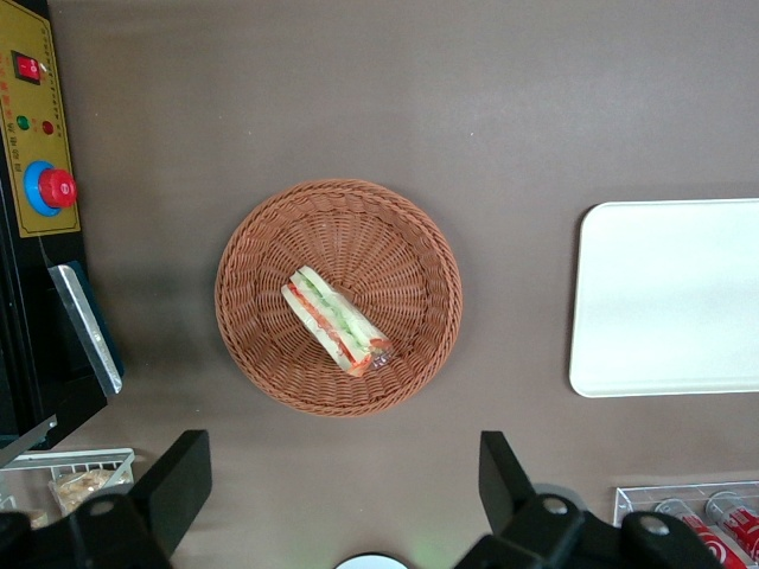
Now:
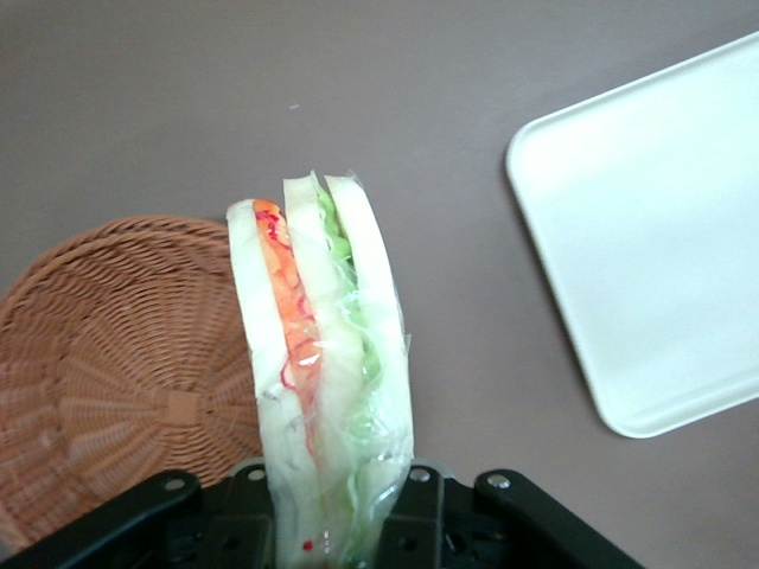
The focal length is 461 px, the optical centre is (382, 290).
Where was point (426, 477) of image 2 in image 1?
on the gripper
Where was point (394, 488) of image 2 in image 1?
moved
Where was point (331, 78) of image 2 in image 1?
[502, 124]
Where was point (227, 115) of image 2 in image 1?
[427, 122]
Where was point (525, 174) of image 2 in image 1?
[590, 230]
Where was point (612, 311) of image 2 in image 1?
[601, 325]
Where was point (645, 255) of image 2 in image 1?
[633, 300]
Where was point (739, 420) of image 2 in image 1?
[637, 404]
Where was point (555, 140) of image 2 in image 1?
[616, 216]
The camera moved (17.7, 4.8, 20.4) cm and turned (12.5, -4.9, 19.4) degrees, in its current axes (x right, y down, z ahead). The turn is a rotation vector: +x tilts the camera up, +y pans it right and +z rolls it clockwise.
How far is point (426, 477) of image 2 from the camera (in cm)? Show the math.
Same point in image 1: it moves with the camera, so can't triangulate
Depth by eye: about 11.5 cm
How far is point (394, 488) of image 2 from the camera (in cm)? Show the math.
Same point in image 1: it moved, so can't triangulate
Depth by eye: about 10.9 cm
